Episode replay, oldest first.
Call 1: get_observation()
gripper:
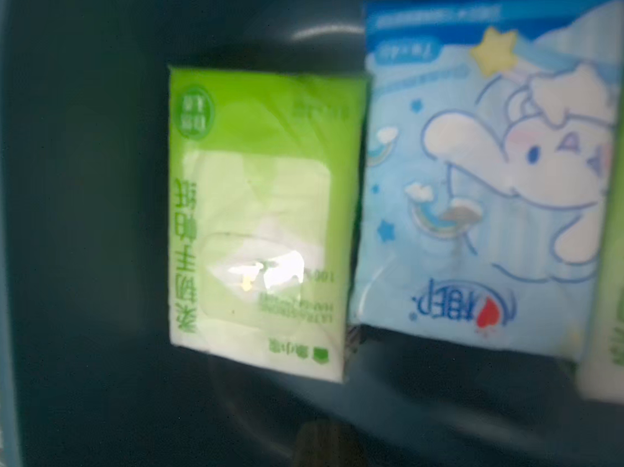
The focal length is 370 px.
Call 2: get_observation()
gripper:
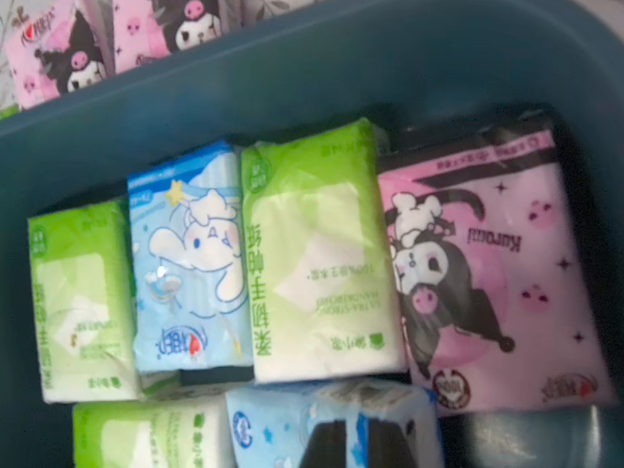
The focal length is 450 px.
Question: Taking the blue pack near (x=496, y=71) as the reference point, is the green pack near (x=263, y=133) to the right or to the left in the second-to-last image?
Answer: Left.

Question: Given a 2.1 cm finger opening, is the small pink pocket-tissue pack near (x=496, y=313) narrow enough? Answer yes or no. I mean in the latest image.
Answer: No.

